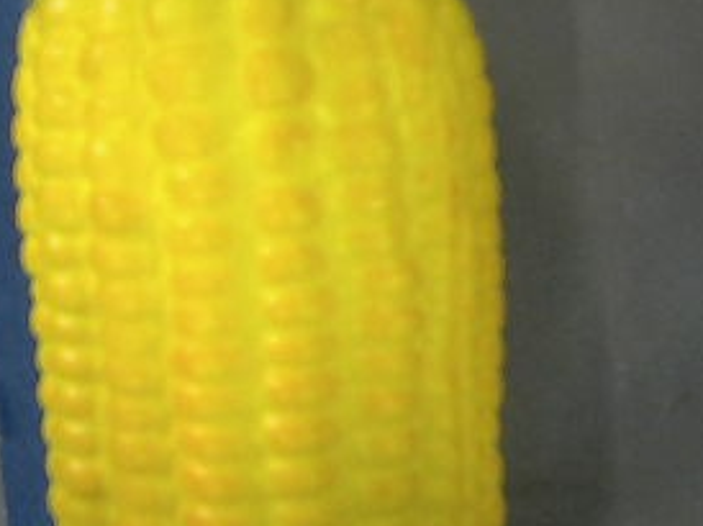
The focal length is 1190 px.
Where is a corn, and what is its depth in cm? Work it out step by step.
Position in the image: (257, 186)
Opposite edges: (43, 369), (501, 337)
Span in pixels = sqrt((501 - 43)^2 + (369 - 337)^2) = 459 px
Actual span ≈ 4.5 cm
Distance from the camera = focal length * actual span / span in pixels = 1190 * 4.5 / 459 = 11.7 cm
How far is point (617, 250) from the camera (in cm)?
15.5
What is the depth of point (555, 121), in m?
0.153
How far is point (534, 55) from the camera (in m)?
0.152
